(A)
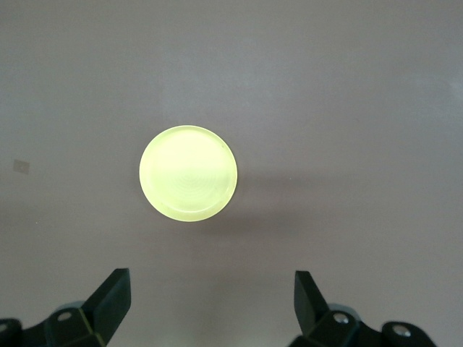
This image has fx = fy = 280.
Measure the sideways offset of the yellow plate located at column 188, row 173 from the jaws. I'd say 73 mm to the left.
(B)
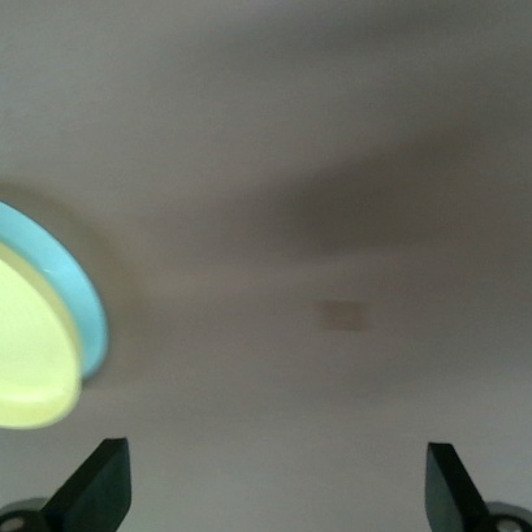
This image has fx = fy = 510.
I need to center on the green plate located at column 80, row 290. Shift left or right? That's left.
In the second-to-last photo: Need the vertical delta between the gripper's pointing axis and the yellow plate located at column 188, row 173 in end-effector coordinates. That's 17 mm up, gripper frame.
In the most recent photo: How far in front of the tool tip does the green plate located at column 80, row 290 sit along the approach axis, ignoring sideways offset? 186 mm forward.
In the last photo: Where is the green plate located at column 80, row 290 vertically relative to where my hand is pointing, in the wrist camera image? Around 23 mm up, I think.
